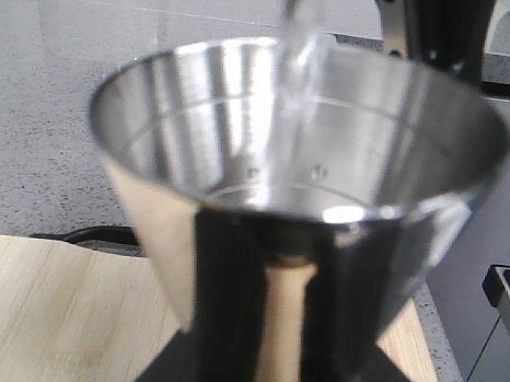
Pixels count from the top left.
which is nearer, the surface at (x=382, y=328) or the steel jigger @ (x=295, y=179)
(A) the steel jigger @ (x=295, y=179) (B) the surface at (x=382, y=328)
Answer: (B)
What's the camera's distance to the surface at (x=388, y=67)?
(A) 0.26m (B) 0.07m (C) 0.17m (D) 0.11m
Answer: (D)
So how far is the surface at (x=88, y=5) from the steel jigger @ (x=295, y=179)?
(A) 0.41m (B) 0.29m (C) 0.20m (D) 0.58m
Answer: (D)
